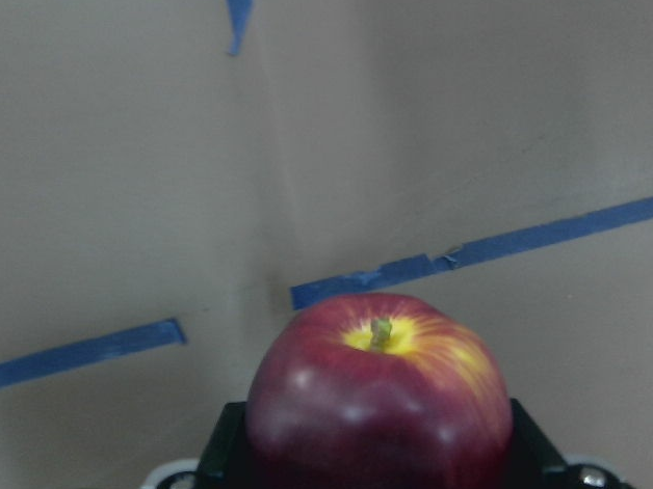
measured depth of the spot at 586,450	0.22 m
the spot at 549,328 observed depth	0.21 m
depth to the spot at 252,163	0.19 m
